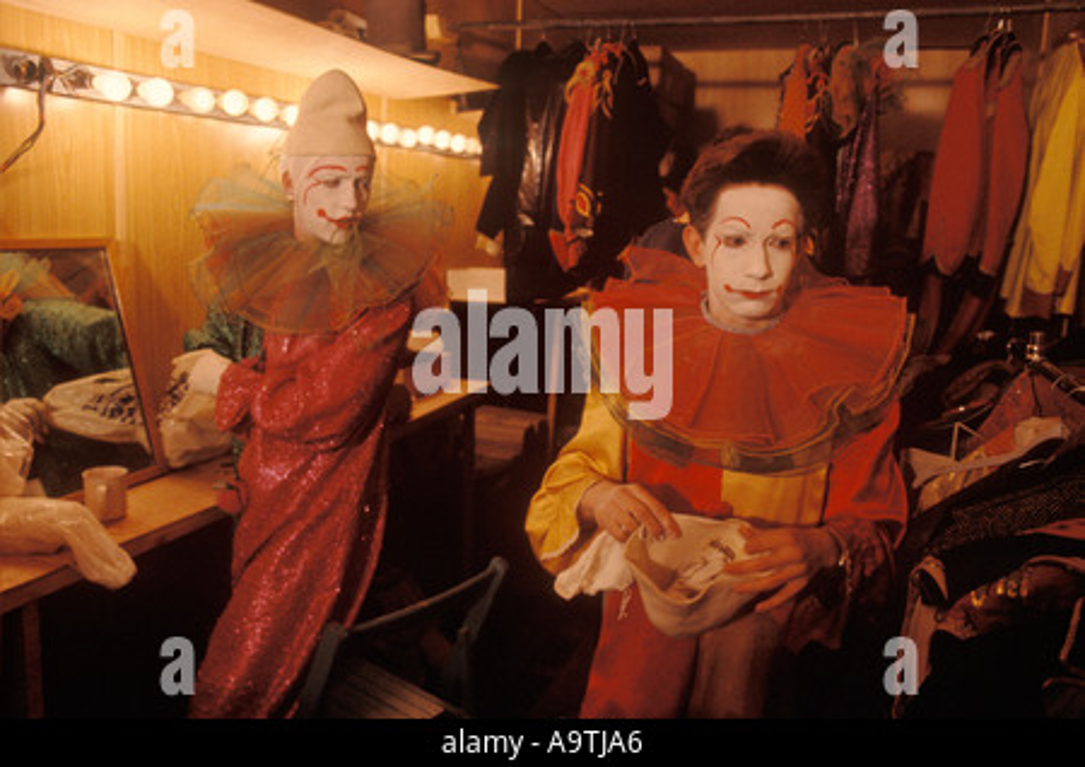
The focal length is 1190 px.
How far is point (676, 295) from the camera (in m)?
1.897
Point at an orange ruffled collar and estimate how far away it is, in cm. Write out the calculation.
Position in the image: (758, 370)
Opposite edges: (594, 360), (895, 377)
Apparent size = √((895 - 594)² + (377 - 360)²) = 301 px
Real size ≈ 46.9 cm
Depth = focal length · real size / apparent size = 1190 · 46.9 / 301 = 185.4 cm
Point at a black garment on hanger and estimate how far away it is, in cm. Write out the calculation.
Position in the image: (526, 167)
Opposite edges: (519, 302), (536, 47)
Apparent size = √((536 - 519)² + (302 - 47)²) = 256 px
Real size ≈ 62.2 cm
Depth = focal length · real size / apparent size = 1190 · 62.2 / 256 = 289.1 cm
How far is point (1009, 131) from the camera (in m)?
2.457
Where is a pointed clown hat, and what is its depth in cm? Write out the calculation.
Position in the image: (331, 119)
Opposite edges: (314, 155), (348, 75)
Apparent size = √((348 - 314)² + (155 - 75)²) = 87 px
Real size ≈ 14.5 cm
Depth = focal length · real size / apparent size = 1190 · 14.5 / 87 = 198.3 cm
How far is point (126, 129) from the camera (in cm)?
224.5
